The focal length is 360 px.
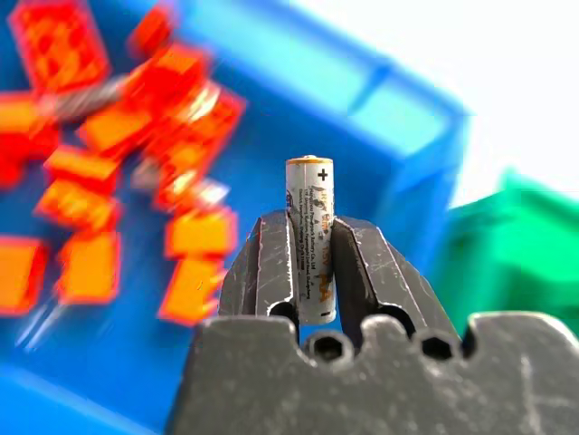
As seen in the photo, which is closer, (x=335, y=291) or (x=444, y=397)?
(x=444, y=397)

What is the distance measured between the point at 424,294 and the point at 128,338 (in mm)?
154

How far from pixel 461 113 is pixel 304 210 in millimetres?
150

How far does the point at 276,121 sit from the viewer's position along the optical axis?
22.8 cm

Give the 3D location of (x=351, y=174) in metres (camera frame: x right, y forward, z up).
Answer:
(0.043, 0.233, 0.028)

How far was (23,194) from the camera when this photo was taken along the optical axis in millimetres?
182

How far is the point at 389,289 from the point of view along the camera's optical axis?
0.065 m

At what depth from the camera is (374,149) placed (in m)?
0.231

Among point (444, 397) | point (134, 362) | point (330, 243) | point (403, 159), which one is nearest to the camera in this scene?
point (444, 397)

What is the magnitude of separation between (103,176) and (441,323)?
0.572 ft

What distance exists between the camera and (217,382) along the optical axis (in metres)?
0.042

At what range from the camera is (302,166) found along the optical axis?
0.314 feet

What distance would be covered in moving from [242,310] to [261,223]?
0.034 m

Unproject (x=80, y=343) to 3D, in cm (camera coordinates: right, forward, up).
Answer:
(-9.6, 16.6, -5.9)

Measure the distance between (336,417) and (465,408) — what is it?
0.014 meters

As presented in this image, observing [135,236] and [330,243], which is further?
[135,236]

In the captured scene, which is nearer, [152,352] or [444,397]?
[444,397]

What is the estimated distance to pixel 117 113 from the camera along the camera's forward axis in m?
0.191

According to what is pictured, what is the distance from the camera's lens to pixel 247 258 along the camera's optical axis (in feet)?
0.247

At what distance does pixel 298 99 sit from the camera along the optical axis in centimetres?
22.4

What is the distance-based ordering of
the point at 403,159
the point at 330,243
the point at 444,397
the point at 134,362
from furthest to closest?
1. the point at 403,159
2. the point at 134,362
3. the point at 330,243
4. the point at 444,397

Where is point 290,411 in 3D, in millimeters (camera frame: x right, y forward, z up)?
(1, 38, -21)
